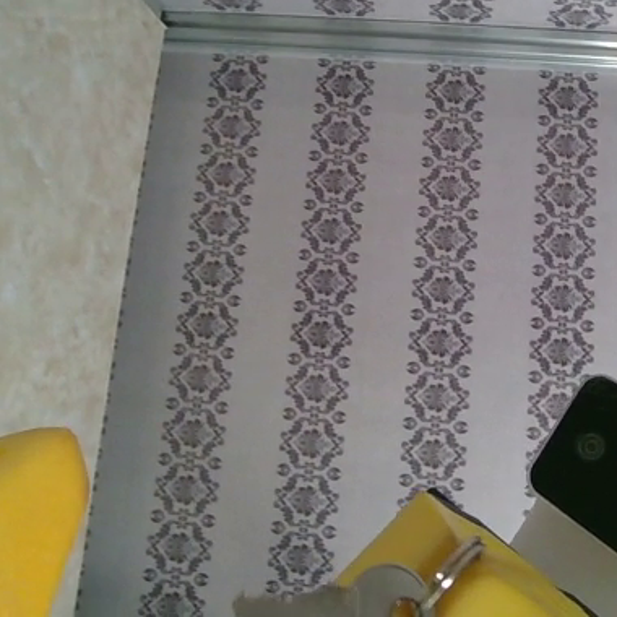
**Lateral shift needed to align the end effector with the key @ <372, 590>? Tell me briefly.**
About 4 millimetres left, I think.

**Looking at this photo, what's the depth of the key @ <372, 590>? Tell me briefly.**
105 millimetres from the camera.

